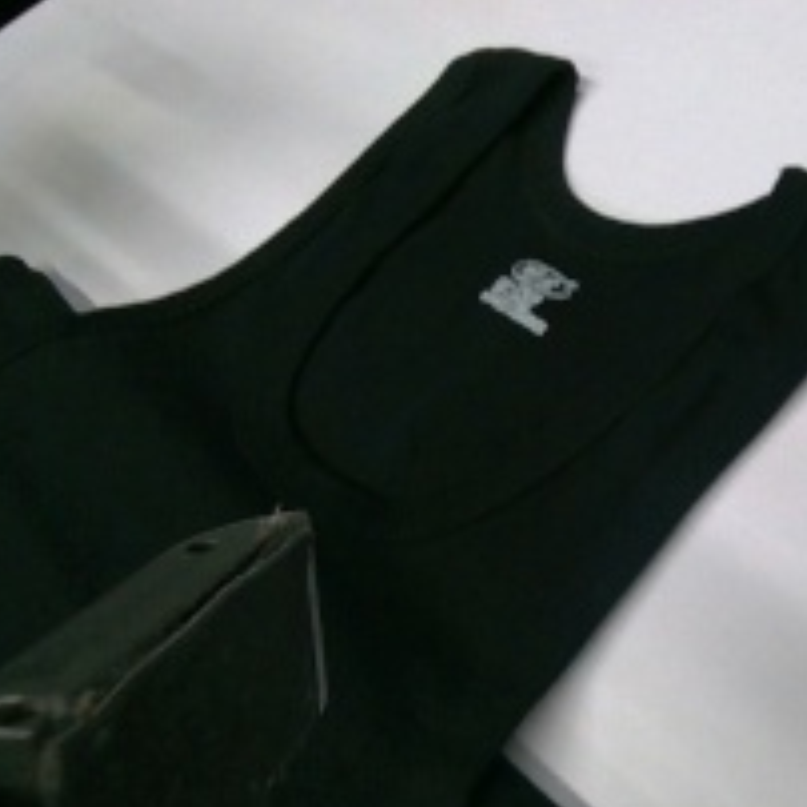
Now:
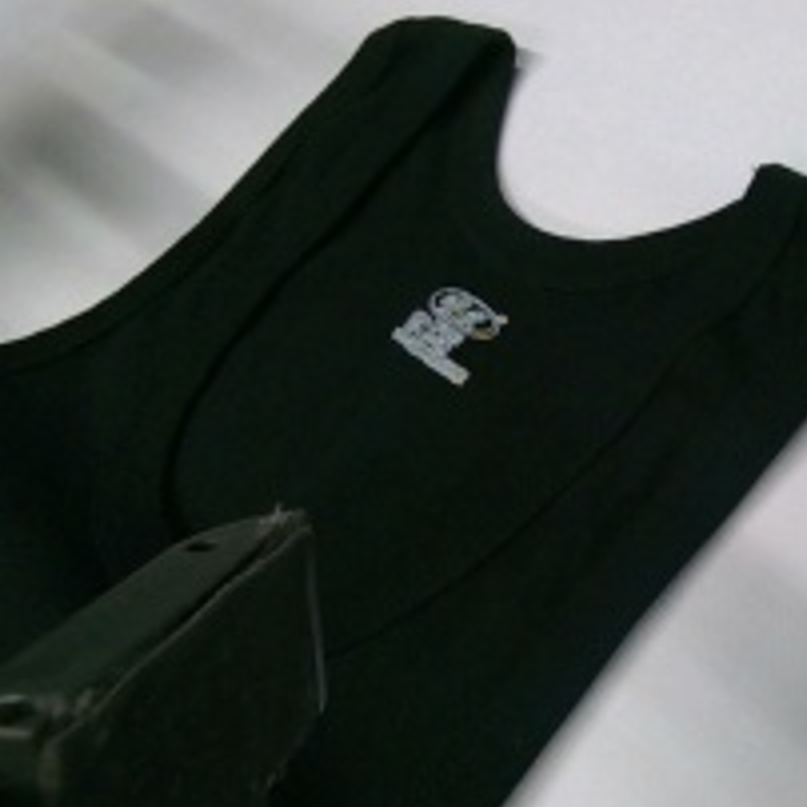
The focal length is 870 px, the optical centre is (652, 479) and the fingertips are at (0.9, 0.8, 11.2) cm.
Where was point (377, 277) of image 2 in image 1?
[466, 251]
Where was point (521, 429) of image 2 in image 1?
[592, 366]
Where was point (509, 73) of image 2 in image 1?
[572, 95]
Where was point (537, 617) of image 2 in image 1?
[610, 503]
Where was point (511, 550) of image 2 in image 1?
[587, 455]
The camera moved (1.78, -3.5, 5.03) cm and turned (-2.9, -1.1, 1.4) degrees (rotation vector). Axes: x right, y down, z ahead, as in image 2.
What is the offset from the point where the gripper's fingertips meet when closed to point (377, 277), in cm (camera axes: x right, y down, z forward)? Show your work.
In image 1: (466, 251)
Lens distortion: small
With the camera's turn undone = (466, 251) rotated by (2.9, 1.1, -1.4) degrees = (475, 209)
Parallax in x = 475 − 377 = 98 px
Pixels from centre = 475 − 652 = -177 px
Depth = (focal length × move right − pixels from centre × move ahead) ÷ parallax = (870 × 1.78 − (-177) × 5.03) ÷ 98 = (1548.6 − (-890.31)) ÷ 98 = 2438.91 ÷ 98 = 24.9 cm
Right of the camera = (x − centre x) × depth ÷ focal length = (377 − 652) × 24.9 ÷ 870 = -7.9 cm
Down from the camera = (y − centre y) × depth ÷ focal length = (277 − 479) × 24.9 ÷ 870 = -5.8 cm
From the fingertips = (right, down, depth) − fingertips = (-7.9, -5.8, 24.9) − (0.9, 0.8, 11.2) = (-8.8, -6.6, 13.7) cm
Between the fingers? no
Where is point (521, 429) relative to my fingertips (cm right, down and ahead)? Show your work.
In image 1: (592, 366)
Lens distortion: small
With the camera's turn undone = (592, 366) rotated by (2.9, 1.1, -1.4) degrees = (605, 322)
Parallax in y = 322 − 429 = -107 px
Pixels from centre = 322 − 479 = -157 px
Depth = (focal length × move down − pixels from centre × move ahead) ÷ parallax = (870 × (-3.5) − (-157) × 5.03) ÷ (-107) = (-3045 − (-789.71)) ÷ (-107) = -2255.29 ÷ (-107) = 21.1 cm
Right of the camera = (x − centre x) × depth ÷ focal length = (521 − 652) × 21.1 ÷ 870 = -3.2 cm
Down from the camera = (y − centre y) × depth ÷ focal length = (429 − 479) × 21.1 ÷ 870 = -1.2 cm
From the fingertips = (right, down, depth) − fingertips = (-3.2, -1.2, 21.1) − (0.9, 0.8, 11.2) = (-4.1, -2.0, 9.9) cm
Between the fingers? no
